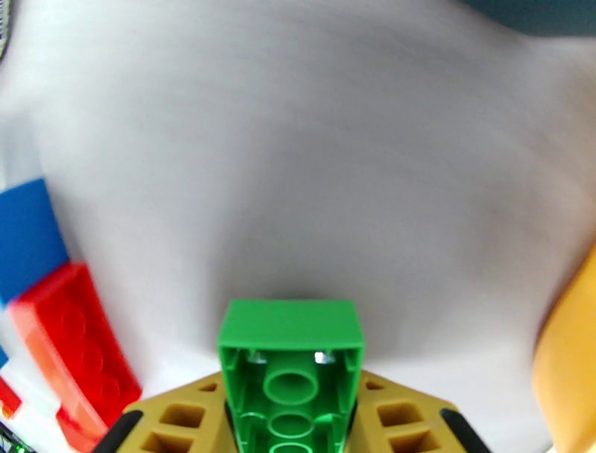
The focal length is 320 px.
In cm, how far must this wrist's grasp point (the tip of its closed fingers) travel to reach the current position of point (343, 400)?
2.4

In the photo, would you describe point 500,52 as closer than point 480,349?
Yes

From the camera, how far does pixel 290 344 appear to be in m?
0.06

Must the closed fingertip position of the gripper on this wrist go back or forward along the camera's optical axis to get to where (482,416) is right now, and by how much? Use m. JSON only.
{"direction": "forward", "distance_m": 0.022}

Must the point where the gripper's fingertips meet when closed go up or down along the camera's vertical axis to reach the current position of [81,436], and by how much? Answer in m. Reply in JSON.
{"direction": "down", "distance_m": 0.039}

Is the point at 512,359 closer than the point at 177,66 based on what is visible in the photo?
No

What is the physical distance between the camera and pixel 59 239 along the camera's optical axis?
8.6 cm

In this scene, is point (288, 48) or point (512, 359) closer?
point (288, 48)

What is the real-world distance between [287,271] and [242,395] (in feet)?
0.12

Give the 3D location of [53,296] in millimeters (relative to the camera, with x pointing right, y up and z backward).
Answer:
(-75, -21, -72)

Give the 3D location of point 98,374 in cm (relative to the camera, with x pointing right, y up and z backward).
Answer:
(-6.8, -5.0, -8.2)

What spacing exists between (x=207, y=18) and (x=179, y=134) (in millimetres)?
33

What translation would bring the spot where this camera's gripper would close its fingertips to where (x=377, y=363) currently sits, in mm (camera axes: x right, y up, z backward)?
(25, 3, -8)

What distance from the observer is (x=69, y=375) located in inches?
2.69

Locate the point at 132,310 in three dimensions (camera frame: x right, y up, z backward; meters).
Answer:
(-0.057, -0.028, -0.095)

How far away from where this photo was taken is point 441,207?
7.9cm

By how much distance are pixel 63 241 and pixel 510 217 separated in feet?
0.49

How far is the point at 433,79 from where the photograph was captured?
6.8cm

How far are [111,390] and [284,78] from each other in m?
0.12

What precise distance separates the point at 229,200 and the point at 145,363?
0.08 metres

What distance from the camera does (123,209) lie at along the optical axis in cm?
8.3

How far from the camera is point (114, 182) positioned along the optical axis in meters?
0.08

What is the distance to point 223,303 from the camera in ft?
0.30

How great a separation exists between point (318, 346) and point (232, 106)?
0.195 ft

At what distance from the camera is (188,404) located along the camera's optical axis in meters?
0.07
